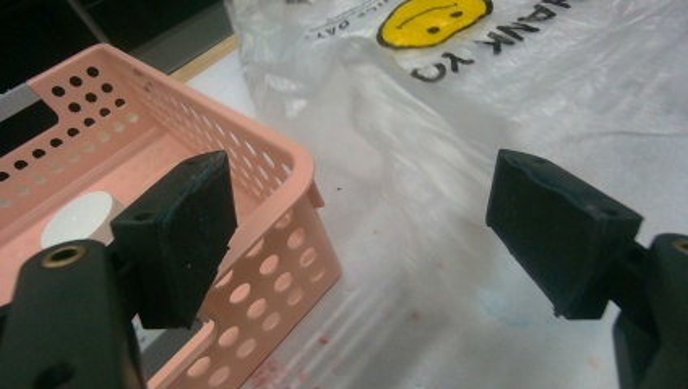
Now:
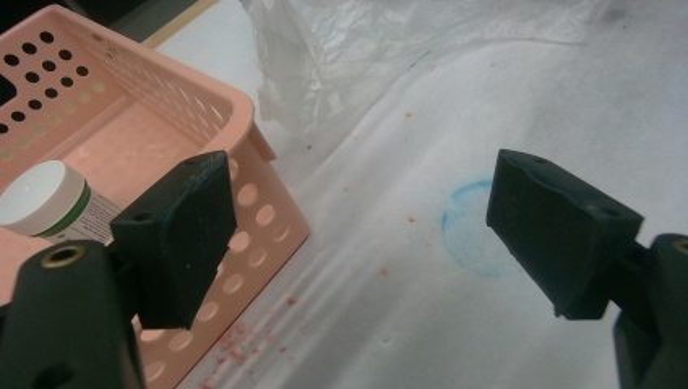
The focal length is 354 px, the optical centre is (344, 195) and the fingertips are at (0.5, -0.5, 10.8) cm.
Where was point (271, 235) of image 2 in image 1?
[309, 276]
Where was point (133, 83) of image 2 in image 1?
[166, 114]
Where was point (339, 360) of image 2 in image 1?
out of view
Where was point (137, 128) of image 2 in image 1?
[166, 157]
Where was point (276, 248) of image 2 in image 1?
[312, 288]
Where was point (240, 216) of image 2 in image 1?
[287, 258]
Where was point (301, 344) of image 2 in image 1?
[333, 384]
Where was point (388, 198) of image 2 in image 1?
[418, 242]
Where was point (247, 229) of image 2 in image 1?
[290, 269]
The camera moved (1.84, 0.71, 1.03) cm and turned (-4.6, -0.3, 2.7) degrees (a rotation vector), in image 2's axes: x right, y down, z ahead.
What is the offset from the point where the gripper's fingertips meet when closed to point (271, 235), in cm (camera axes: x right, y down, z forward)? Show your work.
Match in image 1: (309, 276)
Lens distortion: small
Corrected for the turn = (309, 276) rotated by (4.6, 0.3, -2.7) degrees = (315, 248)
Disparity in x = 315 − 271 = 44 px
Pixels from centre = 315 − 344 = -29 px
Depth = (focal length × move right − pixels from centre × move ahead) / disparity = (354 × 1.84 − (-29) × 1.03) / 44 = (651.36 − (-29.87)) / 44 = 681.23 / 44 = 15.5 cm
Right of the camera = (x − centre x) × depth / focal length = (271 − 344) × 15.5 / 354 = -3.2 cm
Down from the camera = (y − centre y) × depth / focal length = (235 − 195) × 15.5 / 354 = 1.8 cm
From the fingertips = (right, down, depth) − fingertips = (-3.2, 1.8, 15.5) − (0.5, -0.5, 10.8) = (-3.7, 2.3, 4.7) cm
Between the fingers? no
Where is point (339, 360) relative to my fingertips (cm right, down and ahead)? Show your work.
Match in image 1: out of view, so can't triangulate
Depth ≈ 14.3 cm
Right of the camera = (x − centre x) × depth / focal length = (339 − 344) × 14.3 / 354 = -0.2 cm
Down from the camera = (y − centre y) × depth / focal length = (360 − 195) × 14.3 / 354 = 6.7 cm
From the fingertips = (right, down, depth) − fingertips = (-0.2, 6.7, 14.3) − (0.5, -0.5, 10.8) = (-0.7, 7.2, 3.5) cm
Between the fingers? no
